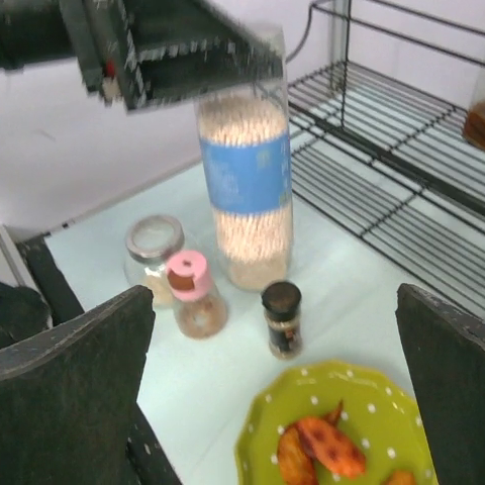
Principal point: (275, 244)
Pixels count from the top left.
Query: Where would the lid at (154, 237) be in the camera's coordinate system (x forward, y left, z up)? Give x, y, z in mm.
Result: (516, 144, 8)
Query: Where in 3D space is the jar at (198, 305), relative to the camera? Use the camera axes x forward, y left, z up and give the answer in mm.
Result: (496, 88, -70)
